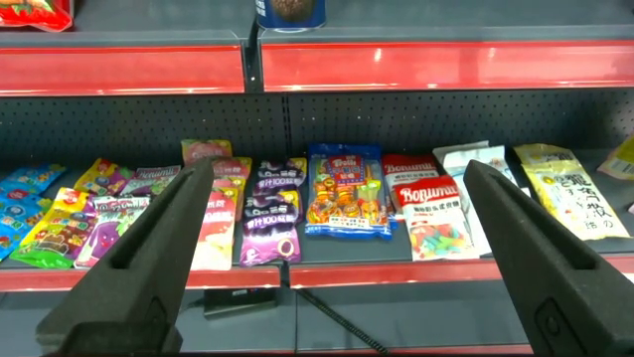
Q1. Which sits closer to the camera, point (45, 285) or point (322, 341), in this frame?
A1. point (45, 285)

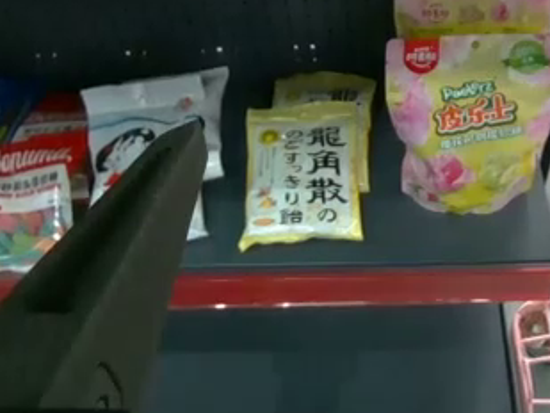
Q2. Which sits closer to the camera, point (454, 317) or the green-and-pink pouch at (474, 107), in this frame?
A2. green-and-pink pouch at (474, 107)

